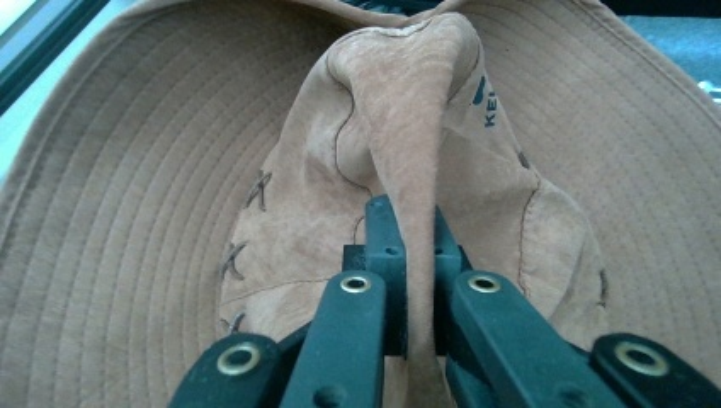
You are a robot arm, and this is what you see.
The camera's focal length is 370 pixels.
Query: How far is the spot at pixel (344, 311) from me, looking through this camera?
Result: From the lens, the spot at pixel (344, 311) is about 6.7 centimetres away.
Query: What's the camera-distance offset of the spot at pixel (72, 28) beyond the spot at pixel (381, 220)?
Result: From the viewpoint, the spot at pixel (72, 28) is farther than the spot at pixel (381, 220) by approximately 68.8 centimetres.
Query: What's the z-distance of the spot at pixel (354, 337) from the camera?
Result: The spot at pixel (354, 337) sits 6.0 centimetres from the camera.
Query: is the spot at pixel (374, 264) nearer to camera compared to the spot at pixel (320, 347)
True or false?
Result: false
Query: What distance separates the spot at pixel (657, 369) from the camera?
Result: The depth of the spot at pixel (657, 369) is 5.4 centimetres.
